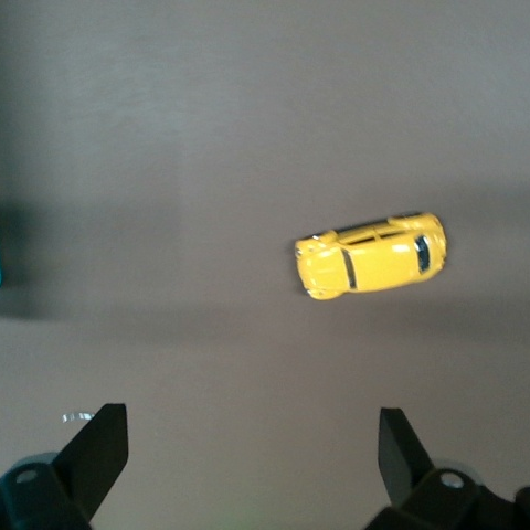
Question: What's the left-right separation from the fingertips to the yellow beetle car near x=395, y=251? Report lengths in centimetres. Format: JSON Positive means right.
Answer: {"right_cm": 8.7}

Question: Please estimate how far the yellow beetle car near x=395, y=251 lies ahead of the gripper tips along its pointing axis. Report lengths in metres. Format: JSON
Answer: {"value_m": 0.128}

